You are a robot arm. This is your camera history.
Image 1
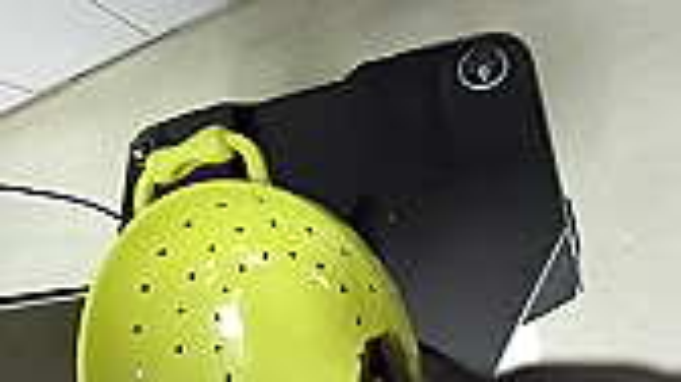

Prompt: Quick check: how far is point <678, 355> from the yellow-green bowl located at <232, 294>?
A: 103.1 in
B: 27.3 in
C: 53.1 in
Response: B: 27.3 in

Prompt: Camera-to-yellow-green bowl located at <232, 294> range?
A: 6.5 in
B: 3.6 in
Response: A: 6.5 in

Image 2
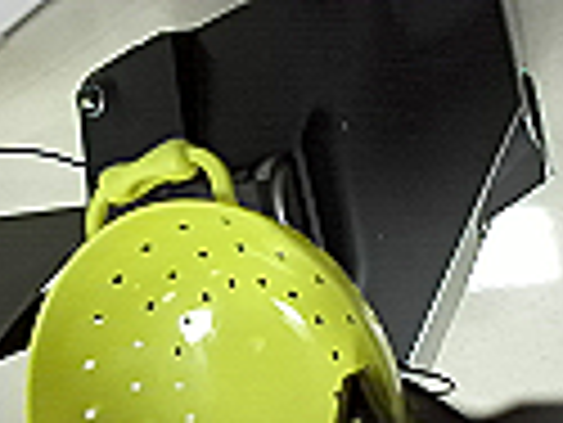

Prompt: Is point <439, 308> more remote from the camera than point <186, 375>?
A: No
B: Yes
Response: B: Yes

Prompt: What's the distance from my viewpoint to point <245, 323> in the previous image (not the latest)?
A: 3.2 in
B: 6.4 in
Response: B: 6.4 in

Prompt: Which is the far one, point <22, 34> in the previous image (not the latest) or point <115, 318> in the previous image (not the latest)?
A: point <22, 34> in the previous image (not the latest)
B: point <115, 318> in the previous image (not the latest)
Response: A: point <22, 34> in the previous image (not the latest)

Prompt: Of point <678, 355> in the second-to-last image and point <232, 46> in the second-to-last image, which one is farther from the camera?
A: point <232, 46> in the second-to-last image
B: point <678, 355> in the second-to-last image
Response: A: point <232, 46> in the second-to-last image

